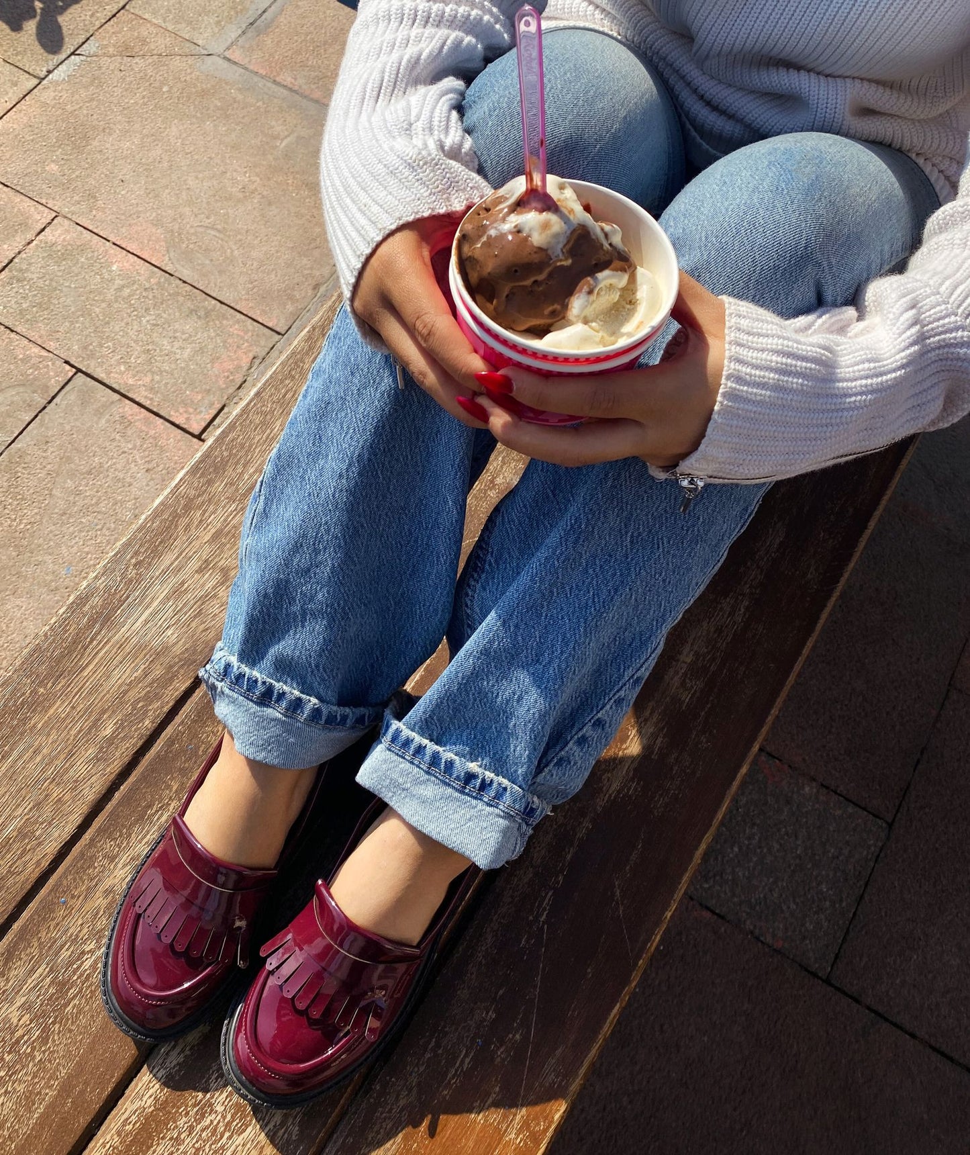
camera depth of the burgundy patent loafer at [325, 998] ... 72.1 centimetres
camera range to the paper ice cream cup at [575, 360] ... 55.8 centimetres
the chocolate ice cream scoop at [535, 255] depth (from camera) ... 55.5 centimetres
closer one (pixel [629, 229], pixel [201, 616]) ... Pixel [629, 229]
pixel [366, 309] observed depth ... 66.4 centimetres
